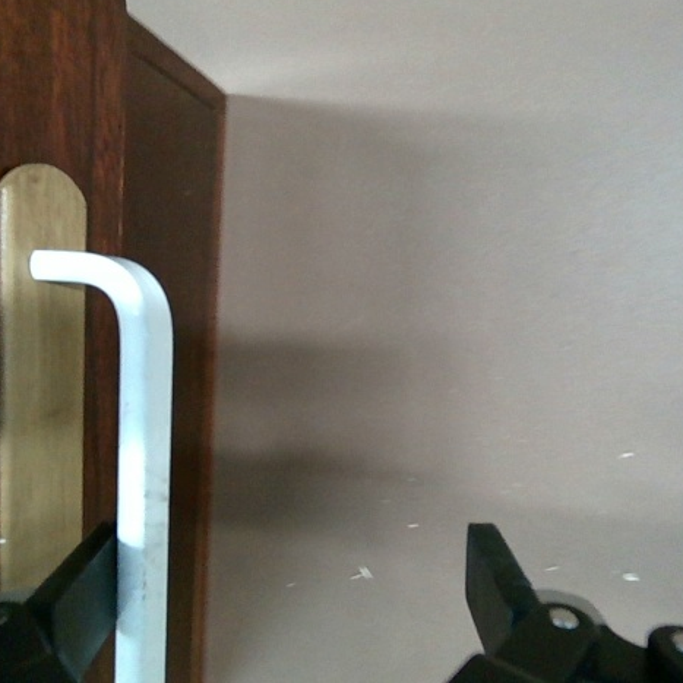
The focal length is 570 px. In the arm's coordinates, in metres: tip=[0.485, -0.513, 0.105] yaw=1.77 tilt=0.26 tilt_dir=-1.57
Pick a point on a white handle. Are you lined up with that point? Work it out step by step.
White handle: pixel (136, 296)
Going straight down, the gripper lands at: (373, 456)
Gap right in the picture ~ -0.026 m
Gap up in the picture ~ 0.075 m
Picture right, in the arm's axes = (cos(yaw), sin(yaw)) = (cos(1.77), sin(1.77)) = (-0.198, 0.980)
Picture up, in the arm's axes = (-sin(yaw), cos(yaw)) = (-0.980, -0.198)
Move = gap right * picture right + gap up * picture up = -0.026 * (-0.198, 0.980) + 0.075 * (-0.980, -0.198) = (-0.068, -0.040) m
Target = tip + move = (0.485, -0.513) + (-0.068, -0.040) = (0.417, -0.553) m
Length of the move = sqrt((-0.068)**2 + (-0.040)**2) = 0.079 m
Lined up (within 0.02 m)? 0.079 >= 0.02, so no
